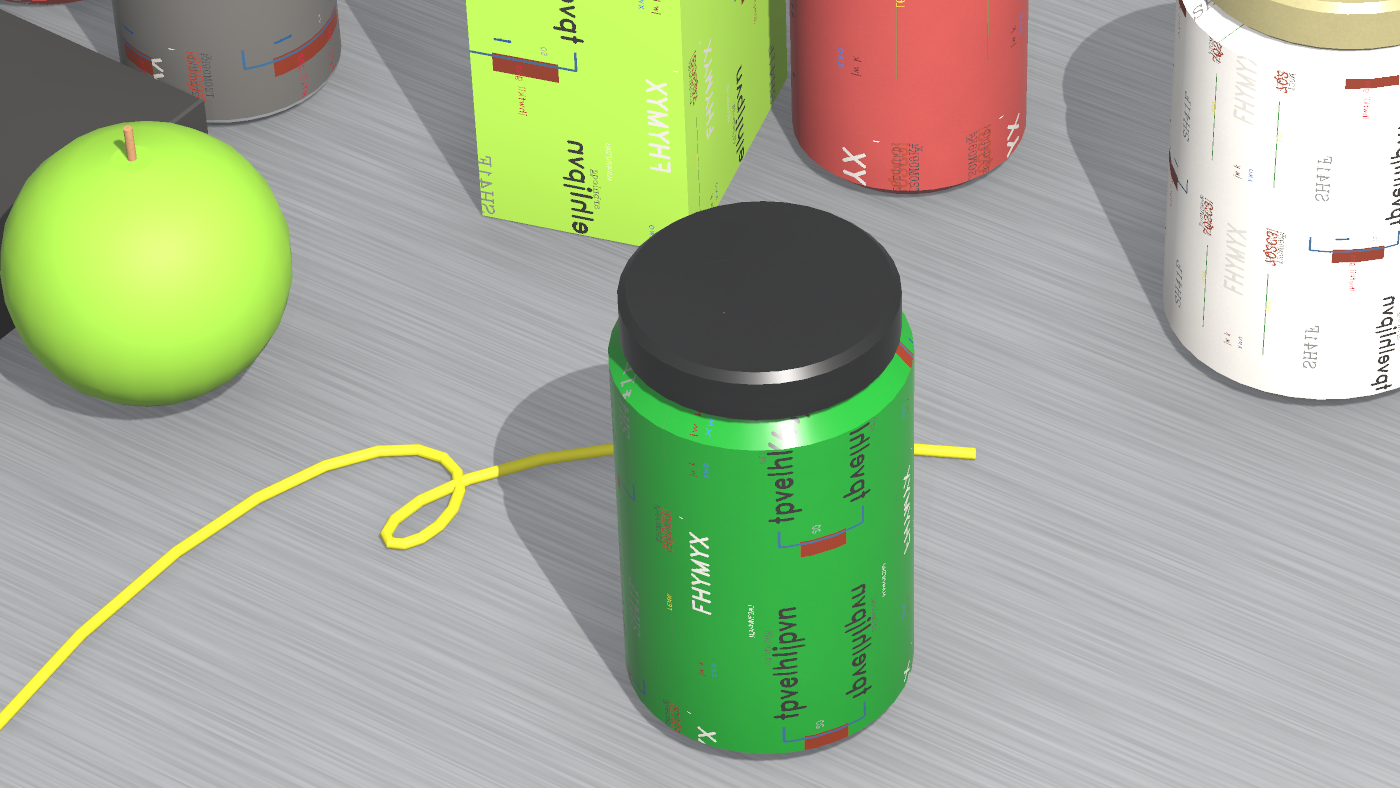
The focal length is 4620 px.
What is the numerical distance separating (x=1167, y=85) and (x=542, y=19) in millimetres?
204

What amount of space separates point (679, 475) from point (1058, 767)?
13.2cm

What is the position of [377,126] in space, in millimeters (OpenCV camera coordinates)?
(-95, -79, 1361)

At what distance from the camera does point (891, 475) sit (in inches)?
43.84

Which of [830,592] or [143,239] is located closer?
[830,592]

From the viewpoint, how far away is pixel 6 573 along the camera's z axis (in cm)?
122.0

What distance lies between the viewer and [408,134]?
1.358 metres

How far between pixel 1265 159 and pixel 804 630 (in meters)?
0.186

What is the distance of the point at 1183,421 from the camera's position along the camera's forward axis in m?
1.251

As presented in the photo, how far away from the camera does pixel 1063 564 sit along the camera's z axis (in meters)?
1.210

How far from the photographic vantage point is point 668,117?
1.279 metres

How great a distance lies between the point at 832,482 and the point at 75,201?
0.809 ft

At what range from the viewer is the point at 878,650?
3.759ft

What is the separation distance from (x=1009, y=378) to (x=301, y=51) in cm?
24.0

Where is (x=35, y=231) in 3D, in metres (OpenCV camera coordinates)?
(-0.177, -0.043, 1.230)

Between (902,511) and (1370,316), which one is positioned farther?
(1370,316)

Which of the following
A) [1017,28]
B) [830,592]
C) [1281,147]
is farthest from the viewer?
[1017,28]

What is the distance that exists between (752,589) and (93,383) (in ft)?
0.724

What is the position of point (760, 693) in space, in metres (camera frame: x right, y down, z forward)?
(0.015, 0.074, 1.139)

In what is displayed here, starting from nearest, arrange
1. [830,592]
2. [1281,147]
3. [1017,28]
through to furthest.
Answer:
[830,592] → [1281,147] → [1017,28]

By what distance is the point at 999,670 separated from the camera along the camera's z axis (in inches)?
46.50

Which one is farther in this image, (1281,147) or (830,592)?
(1281,147)

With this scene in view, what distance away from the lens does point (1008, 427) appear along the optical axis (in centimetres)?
125.2
